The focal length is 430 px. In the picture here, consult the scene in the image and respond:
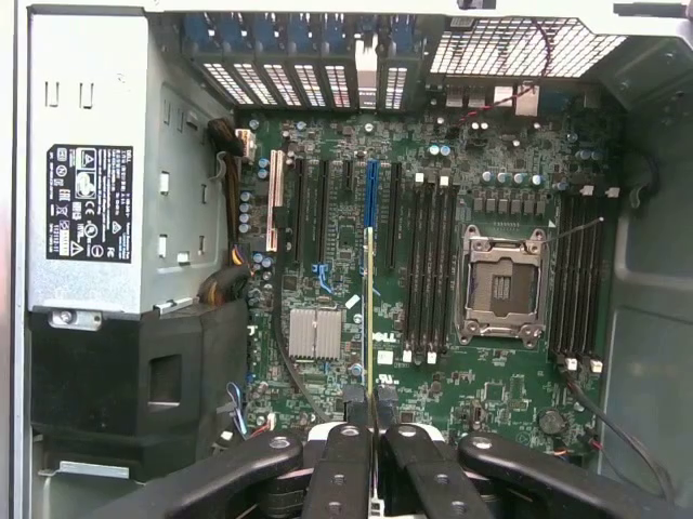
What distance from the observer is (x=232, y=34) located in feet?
0.837

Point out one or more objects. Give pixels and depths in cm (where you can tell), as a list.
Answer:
- power supply (96, 184): 23.4 cm
- ram (370, 323)
- empty processor socket (504, 284): 36.2 cm

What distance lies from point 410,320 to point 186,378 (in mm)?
189

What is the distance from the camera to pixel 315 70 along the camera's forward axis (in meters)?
0.281

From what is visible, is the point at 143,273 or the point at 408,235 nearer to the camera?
the point at 143,273

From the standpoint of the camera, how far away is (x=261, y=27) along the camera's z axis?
0.819 ft

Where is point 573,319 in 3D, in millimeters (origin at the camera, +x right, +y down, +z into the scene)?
(194, 46, 360)

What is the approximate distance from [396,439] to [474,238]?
0.279 meters

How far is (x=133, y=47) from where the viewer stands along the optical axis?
22.8 cm

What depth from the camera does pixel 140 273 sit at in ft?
0.774

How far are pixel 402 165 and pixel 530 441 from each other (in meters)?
0.265

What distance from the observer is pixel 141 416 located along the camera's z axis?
240mm

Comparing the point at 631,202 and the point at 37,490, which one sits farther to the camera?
the point at 631,202

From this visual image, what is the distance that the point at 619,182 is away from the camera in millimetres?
353

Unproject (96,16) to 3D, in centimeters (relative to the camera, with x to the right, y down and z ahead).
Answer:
(-13.4, -13.4, 22.7)

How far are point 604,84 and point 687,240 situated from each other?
124 mm

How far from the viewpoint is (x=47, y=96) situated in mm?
233

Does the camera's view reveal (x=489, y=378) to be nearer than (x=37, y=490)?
No
